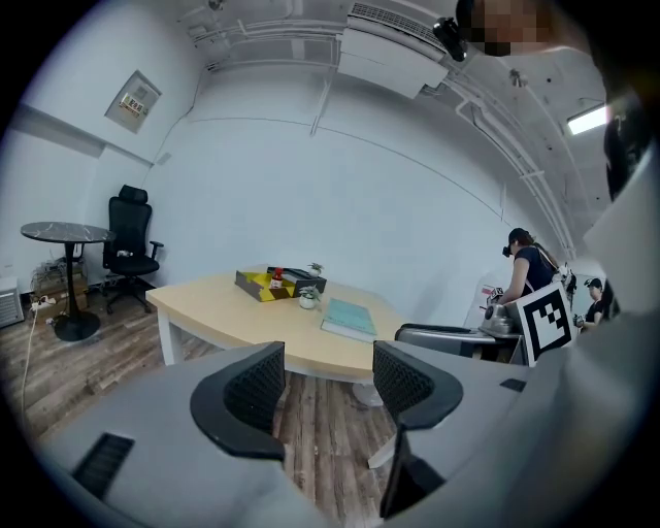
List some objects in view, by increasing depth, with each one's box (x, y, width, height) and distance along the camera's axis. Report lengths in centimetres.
1. teal book: [321, 298, 55, 44], 49.9 cm
2. cardboard box: [235, 271, 60, 31], 52.2 cm
3. small potted plant: [299, 286, 22, 23], 55.8 cm
4. red bottle: [270, 267, 13, 22], 61.5 cm
5. cardboard box: [267, 266, 60, 31], 80.9 cm
6. small potted plant: [308, 263, 16, 14], 84.8 cm

